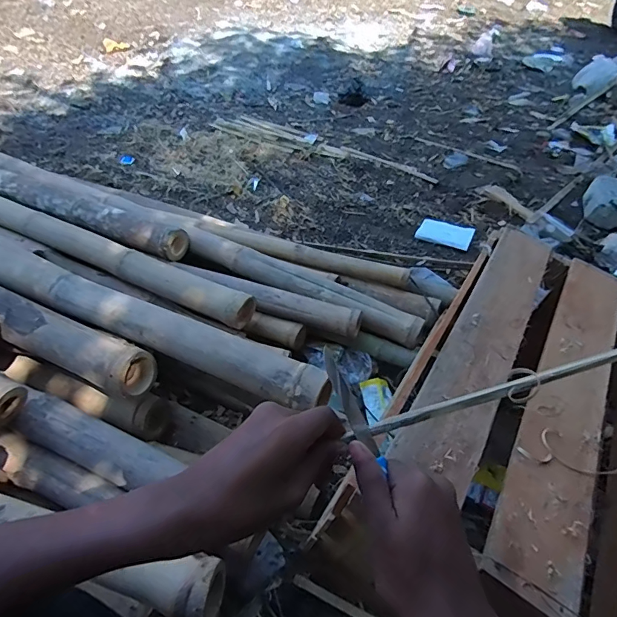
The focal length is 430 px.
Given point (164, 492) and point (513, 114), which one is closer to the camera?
point (164, 492)

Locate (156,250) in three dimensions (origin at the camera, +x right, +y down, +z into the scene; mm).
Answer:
(-398, -152, 1125)

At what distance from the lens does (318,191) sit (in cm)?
167.8

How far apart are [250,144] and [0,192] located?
0.998 meters

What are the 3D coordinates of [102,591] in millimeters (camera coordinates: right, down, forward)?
(-263, 362, 548)

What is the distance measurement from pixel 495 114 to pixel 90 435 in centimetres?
240.6

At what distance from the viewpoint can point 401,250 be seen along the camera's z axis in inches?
55.41

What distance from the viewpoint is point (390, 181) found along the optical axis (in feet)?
5.687

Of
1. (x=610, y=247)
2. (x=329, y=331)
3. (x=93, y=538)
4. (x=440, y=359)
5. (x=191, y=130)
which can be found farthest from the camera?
(x=191, y=130)

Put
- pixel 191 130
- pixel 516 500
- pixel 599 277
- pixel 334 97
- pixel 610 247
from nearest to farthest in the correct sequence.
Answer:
pixel 516 500 < pixel 599 277 < pixel 610 247 < pixel 191 130 < pixel 334 97

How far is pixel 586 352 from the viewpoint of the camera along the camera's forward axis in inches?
23.26

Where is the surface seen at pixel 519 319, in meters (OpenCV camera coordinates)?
(0.302, 0.015, 0.613)

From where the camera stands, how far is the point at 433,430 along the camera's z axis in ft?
1.543

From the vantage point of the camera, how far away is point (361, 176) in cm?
176.4

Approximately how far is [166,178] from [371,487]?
168.0cm

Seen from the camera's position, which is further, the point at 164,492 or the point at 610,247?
the point at 610,247

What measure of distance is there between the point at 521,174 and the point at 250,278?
127.0 cm

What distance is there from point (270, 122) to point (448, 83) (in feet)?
3.786

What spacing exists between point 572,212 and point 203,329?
56.89 inches

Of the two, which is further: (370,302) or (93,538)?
(370,302)

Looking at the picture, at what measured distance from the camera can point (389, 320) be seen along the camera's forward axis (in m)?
1.014

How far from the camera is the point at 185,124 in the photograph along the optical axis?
2.166 m

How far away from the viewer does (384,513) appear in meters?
0.287
